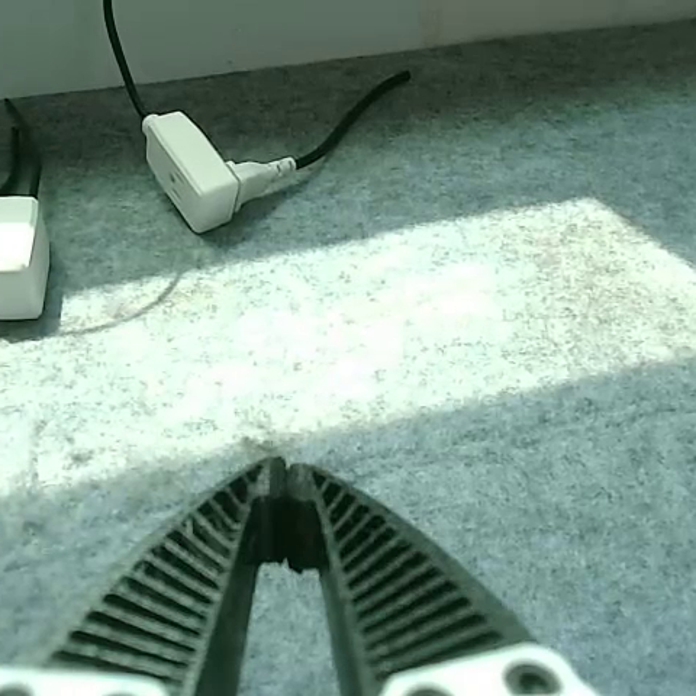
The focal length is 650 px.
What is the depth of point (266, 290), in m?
0.277
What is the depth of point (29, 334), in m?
0.261
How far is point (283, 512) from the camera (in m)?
0.118
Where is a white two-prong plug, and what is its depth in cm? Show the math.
Pixel: (206, 187)
Endpoints: (180, 112), (247, 200)
Apparent size = sqrt((247 - 180)^2 + (200 - 112)^2) = 111 px
Real size: about 4.9 cm
Depth = focal length * real size / apparent size = 650 * 4.9 / 111 = 28.7 cm
